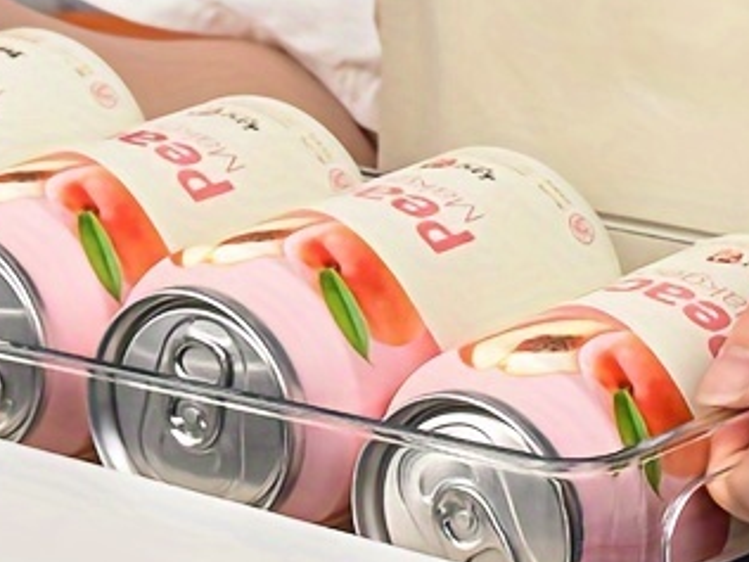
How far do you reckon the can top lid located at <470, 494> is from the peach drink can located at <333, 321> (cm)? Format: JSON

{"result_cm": 5.8}

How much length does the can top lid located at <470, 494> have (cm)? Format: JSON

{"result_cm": 5.2}

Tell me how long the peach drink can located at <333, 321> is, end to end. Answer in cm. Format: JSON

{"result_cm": 12.3}

